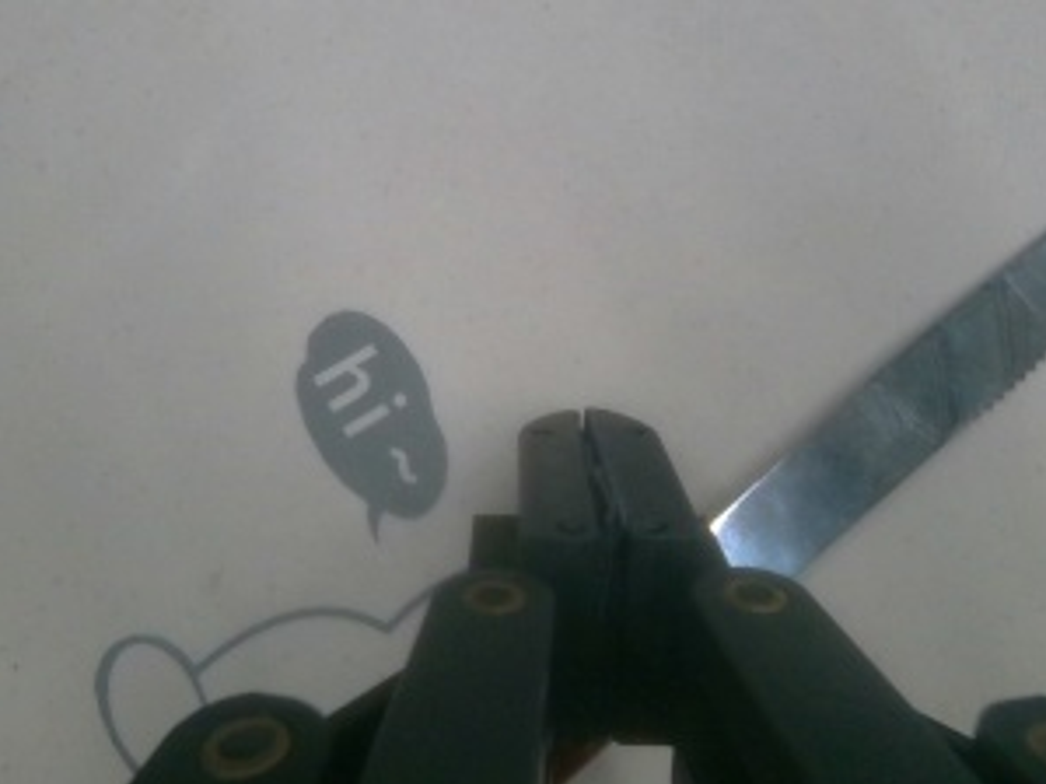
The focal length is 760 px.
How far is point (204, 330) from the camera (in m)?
0.117
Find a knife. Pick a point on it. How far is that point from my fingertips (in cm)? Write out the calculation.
Where the fingertips would meet: pixel (573, 464), depth ≈ 11.2 cm
Knife: pixel (991, 341), depth ≈ 12.2 cm
Forward = object depth - fingertip depth = 12.2 - 11.2 = 1.0 cm
Right of the fingertips ≈ 6.9 cm
Down from the fingertips ≈ -1.9 cm
Straight-line distance = sqrt(forward^2 + right^2 + down^2) = sqrt(1.0^2 + 6.9^2 + (-1.9)^2) = 7.2 cm
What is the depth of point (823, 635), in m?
0.064
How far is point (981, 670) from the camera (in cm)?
11.5
